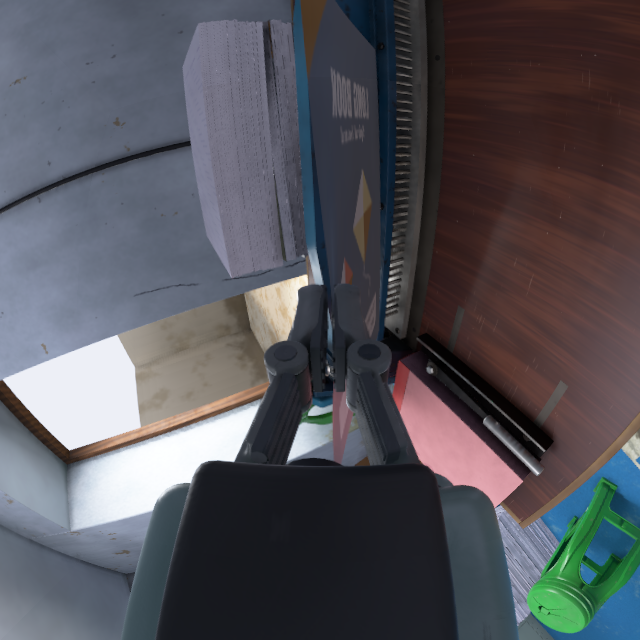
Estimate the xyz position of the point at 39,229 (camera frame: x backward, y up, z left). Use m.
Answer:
(-0.467, 0.201, 0.624)

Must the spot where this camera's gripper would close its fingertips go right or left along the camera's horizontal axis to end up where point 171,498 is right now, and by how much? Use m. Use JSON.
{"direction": "left", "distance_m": 0.033}

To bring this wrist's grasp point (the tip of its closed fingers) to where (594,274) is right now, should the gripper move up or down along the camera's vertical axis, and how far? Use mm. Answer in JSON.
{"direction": "up", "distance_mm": 37}

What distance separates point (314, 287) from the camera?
0.445 feet

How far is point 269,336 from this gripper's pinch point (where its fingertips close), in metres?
3.805

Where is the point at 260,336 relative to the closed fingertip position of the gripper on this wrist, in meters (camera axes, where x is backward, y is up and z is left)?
(-4.353, -0.241, 0.878)

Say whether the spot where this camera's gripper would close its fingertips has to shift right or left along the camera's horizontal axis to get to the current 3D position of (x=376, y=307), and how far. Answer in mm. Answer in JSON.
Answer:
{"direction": "right", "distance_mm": 57}

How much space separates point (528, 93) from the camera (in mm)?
161

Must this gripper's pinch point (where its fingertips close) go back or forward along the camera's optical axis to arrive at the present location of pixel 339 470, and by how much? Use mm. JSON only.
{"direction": "back", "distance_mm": 102}

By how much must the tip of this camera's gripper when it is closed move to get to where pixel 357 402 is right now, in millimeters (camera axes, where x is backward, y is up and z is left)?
(35, -26, -9)

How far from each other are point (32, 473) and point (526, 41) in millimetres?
2199

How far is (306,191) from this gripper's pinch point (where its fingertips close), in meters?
0.218

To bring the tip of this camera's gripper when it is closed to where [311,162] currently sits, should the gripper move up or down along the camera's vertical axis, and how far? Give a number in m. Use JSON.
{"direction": "up", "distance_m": 0.155}

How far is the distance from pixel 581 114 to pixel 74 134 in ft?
2.553

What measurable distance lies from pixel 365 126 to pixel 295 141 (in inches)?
6.29

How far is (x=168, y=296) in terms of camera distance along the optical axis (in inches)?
29.18

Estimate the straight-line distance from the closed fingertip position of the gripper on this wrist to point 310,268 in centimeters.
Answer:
56.3

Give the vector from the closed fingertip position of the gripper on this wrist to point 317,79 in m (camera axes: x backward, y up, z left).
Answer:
(0.053, 0.083, 0.005)

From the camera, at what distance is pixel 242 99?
0.261m

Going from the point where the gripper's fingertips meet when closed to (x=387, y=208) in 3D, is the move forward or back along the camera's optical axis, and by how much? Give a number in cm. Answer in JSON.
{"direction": "forward", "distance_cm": 17.8}
